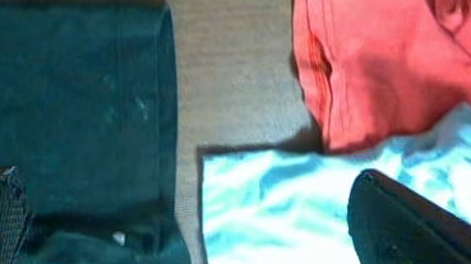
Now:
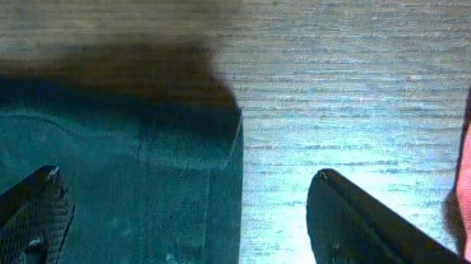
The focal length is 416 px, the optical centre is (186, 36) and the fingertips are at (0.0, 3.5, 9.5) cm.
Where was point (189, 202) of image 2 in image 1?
[146, 64]
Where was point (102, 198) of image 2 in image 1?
[99, 65]
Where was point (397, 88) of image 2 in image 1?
out of view
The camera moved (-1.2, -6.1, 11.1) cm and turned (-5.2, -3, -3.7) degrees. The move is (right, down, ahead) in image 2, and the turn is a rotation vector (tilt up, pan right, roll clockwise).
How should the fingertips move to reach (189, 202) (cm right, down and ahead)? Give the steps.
In image 1: (146, 64)
Lens distortion: small
Corrected for the turn = (146, 64) rotated by (5.2, 3, 3.7) degrees = (167, 24)
Disparity in y = 24 - 202 = -178 px
Pixels from centre = 24 - 36 = -12 px
Depth = (focal length * move down - pixels from centre * move ahead) / disparity = (416 * (-6.1) - (-12) * 11.1) / (-178) = (-2537.6 - (-133.2)) / (-178) = -2404.4 / (-178) = 13.5 cm
Right of the camera = (x - centre x) * depth / focal length = (189 - 186) * 13.5 / 416 = 0.1 cm
Down from the camera = (y - centre y) * depth / focal length = (202 - 36) * 13.5 / 416 = 5.4 cm
Offset = (right, down, depth) - fingertips = (0.1, 5.4, 13.5) - (0.0, 3.5, 9.5) = (0.1, 1.9, 4.0) cm
Between the fingers? no
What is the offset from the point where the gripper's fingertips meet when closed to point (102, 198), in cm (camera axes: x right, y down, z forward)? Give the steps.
In image 1: (99, 65)
Lens distortion: small
Corrected for the turn = (99, 65) rotated by (5.2, 3, 3.7) degrees = (121, 22)
Disparity in y = 22 - 198 = -176 px
Pixels from centre = 22 - 36 = -14 px
Depth = (focal length * move down - pixels from centre * move ahead) / disparity = (416 * (-6.1) - (-14) * 11.1) / (-176) = (-2537.6 - (-155.4)) / (-176) = -2382.2 / (-176) = 13.5 cm
Right of the camera = (x - centre x) * depth / focal length = (102 - 186) * 13.5 / 416 = -2.7 cm
Down from the camera = (y - centre y) * depth / focal length = (198 - 36) * 13.5 / 416 = 5.3 cm
Offset = (right, down, depth) - fingertips = (-2.7, 5.3, 13.5) - (0.0, 3.5, 9.5) = (-2.7, 1.8, 4.0) cm
Between the fingers? no
